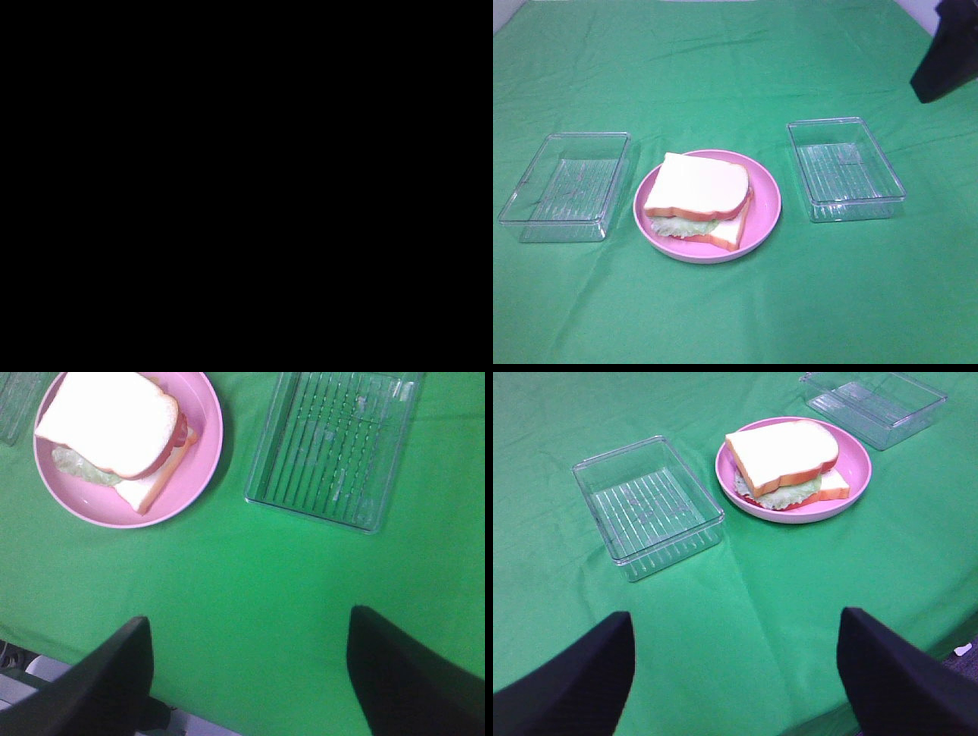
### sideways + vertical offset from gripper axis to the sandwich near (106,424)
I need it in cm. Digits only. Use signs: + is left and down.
(13.5, -4.3)

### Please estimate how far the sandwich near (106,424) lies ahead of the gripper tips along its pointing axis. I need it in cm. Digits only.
31.8

